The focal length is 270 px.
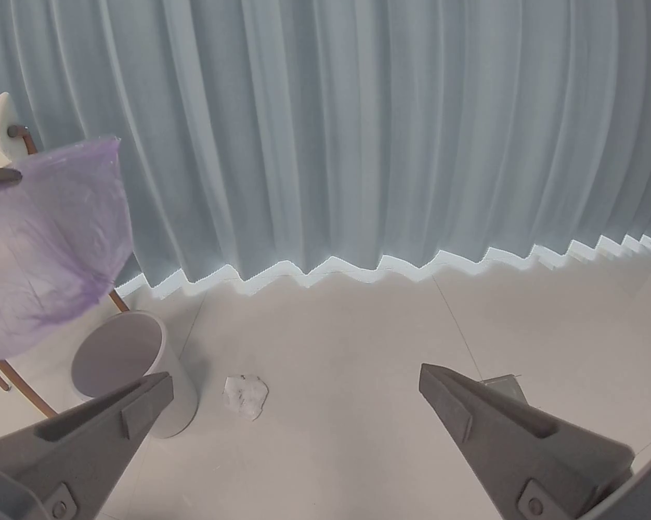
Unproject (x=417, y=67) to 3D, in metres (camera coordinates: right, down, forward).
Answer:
(0.238, -0.469, 0.567)

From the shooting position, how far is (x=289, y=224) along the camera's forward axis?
33.71 inches

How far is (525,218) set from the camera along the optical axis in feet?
2.75

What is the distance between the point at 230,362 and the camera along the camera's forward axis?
0.67 metres

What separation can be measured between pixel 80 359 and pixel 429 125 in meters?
0.99

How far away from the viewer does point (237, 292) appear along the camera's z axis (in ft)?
2.96

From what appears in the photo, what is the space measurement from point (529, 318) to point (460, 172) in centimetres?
49.0

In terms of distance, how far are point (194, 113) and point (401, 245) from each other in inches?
28.82

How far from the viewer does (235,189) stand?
0.72 meters

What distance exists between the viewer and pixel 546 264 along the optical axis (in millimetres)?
906

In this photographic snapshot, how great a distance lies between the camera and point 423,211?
811 millimetres

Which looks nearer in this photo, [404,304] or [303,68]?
[303,68]

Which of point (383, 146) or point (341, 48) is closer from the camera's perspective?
point (341, 48)

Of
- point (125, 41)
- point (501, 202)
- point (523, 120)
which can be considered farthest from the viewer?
point (501, 202)

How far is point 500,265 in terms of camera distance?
92.8 centimetres

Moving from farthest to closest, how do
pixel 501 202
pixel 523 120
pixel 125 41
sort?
pixel 501 202, pixel 523 120, pixel 125 41

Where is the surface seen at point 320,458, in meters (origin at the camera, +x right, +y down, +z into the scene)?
(-0.002, 0.402, 0.481)

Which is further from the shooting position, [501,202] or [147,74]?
[501,202]

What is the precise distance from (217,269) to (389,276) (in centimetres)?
62.1

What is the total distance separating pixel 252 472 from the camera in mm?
452

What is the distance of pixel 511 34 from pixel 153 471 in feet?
4.42

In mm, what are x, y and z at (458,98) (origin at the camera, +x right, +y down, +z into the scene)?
(360, -415, 611)

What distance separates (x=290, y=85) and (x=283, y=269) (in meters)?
0.63
